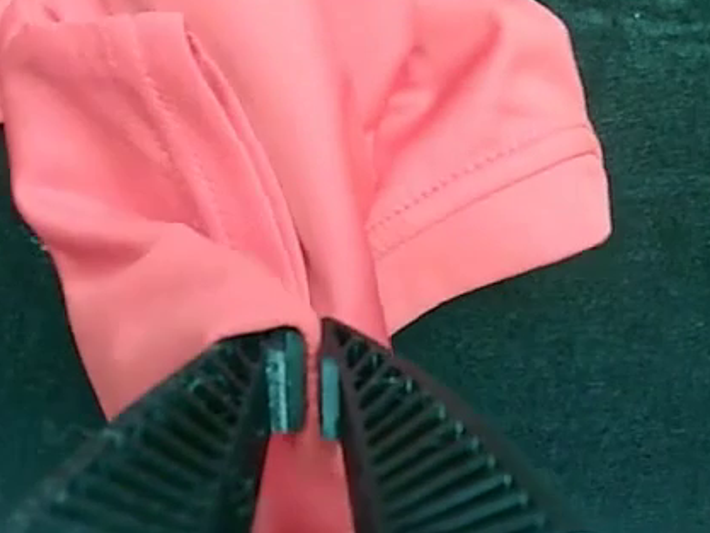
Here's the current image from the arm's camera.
range to the point at (108,172):
5.7 inches
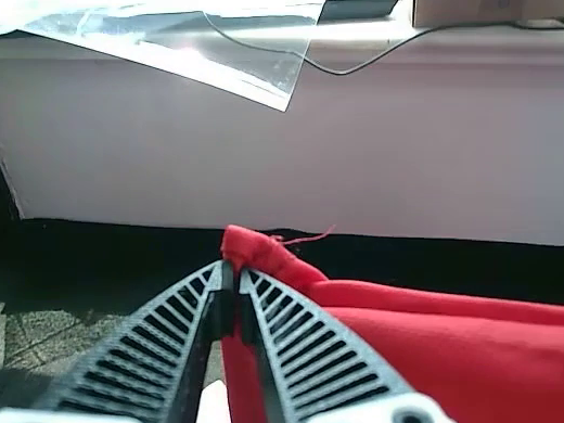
range to the point at (142,358):
3.7 inches
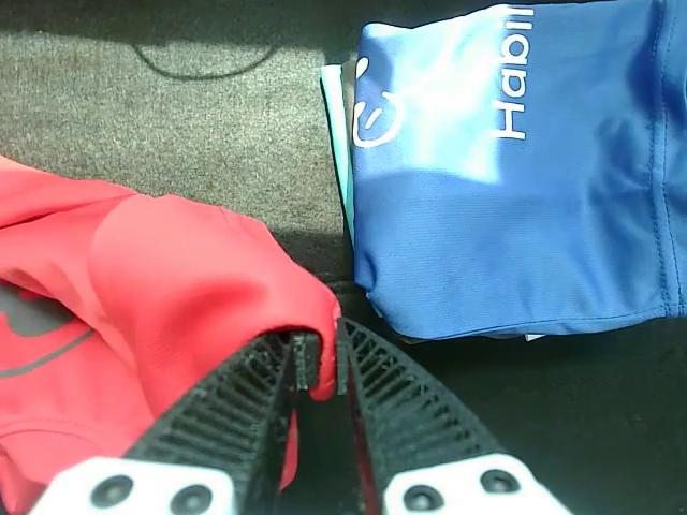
range to the point at (671,31):
8.7 inches
